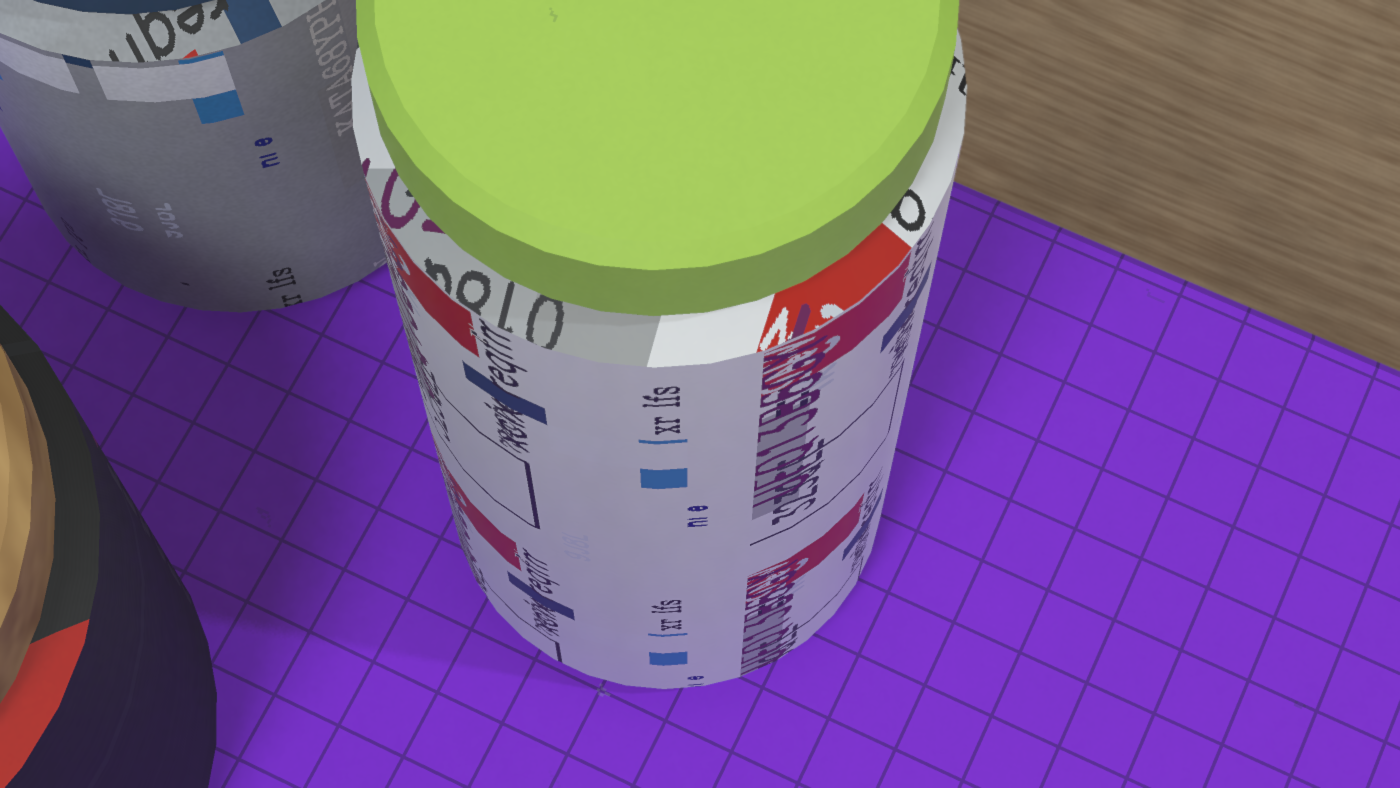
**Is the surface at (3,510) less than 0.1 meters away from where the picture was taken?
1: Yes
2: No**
2

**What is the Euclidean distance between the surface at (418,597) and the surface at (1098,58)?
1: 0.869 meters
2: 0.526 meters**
1

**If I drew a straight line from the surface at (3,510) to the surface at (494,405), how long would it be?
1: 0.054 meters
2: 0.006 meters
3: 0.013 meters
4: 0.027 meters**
1

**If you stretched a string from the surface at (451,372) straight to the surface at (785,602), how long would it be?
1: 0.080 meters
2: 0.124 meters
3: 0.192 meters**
1

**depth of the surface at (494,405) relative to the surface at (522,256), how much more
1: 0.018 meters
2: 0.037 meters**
2

